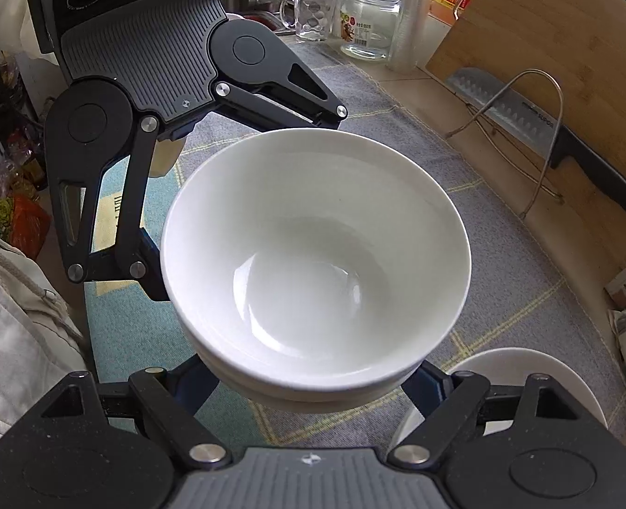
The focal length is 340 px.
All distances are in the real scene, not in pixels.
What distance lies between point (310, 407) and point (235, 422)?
14.2 centimetres

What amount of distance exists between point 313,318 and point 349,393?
0.169 ft

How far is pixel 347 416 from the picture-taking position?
0.21 m

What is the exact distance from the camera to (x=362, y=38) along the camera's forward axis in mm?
508

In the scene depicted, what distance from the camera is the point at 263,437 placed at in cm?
19.8

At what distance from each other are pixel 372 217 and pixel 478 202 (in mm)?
256

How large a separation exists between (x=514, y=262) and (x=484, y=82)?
0.22 metres

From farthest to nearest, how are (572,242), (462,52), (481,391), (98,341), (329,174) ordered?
(462,52) > (572,242) > (98,341) > (329,174) > (481,391)

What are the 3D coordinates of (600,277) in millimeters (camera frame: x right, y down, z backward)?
(338, 21, -302)

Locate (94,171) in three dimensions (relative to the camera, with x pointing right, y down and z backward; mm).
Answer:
(-86, -34, -114)

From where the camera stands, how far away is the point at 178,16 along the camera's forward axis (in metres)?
0.12

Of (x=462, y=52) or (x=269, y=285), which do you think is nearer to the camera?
(x=269, y=285)

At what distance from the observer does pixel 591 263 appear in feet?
1.03

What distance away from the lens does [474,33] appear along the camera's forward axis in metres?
0.34

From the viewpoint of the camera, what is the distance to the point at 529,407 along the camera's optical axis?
6.7 cm

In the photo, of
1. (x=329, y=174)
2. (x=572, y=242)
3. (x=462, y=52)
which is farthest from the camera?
(x=462, y=52)

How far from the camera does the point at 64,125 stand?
10.7cm

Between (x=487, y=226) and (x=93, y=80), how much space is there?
34.7cm

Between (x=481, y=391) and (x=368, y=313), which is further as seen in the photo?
(x=368, y=313)

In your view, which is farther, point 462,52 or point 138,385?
point 462,52

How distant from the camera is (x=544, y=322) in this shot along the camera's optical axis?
0.26 metres

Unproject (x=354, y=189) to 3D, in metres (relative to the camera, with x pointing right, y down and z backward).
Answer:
(0.017, -0.027, -0.143)

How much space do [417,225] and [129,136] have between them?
0.12m
